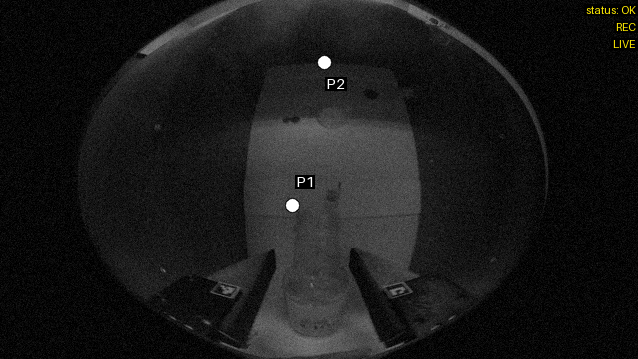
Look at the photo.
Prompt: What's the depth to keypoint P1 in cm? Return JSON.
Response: {"answer_cm": 28.8}

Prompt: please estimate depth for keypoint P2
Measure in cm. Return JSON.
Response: {"answer_cm": 31.8}

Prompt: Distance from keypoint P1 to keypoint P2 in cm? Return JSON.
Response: {"answer_cm": 43.2}

